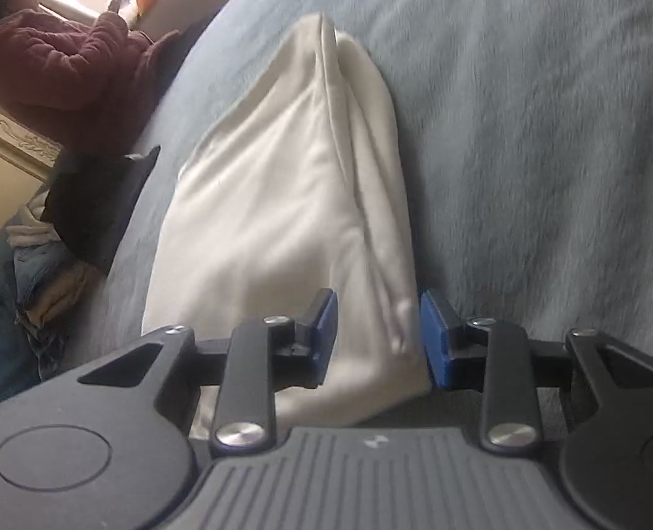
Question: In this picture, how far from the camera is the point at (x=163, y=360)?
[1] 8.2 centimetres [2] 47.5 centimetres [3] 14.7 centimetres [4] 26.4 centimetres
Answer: 1

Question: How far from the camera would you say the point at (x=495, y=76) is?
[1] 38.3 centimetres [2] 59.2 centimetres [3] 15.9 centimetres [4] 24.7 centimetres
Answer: 4

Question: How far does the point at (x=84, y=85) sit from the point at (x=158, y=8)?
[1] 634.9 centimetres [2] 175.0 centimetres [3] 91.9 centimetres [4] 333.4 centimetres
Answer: 3

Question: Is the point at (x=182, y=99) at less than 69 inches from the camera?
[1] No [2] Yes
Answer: 2

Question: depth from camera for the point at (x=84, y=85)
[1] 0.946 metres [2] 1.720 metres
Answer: 1

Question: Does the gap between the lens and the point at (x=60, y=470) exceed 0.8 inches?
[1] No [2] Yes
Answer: 2

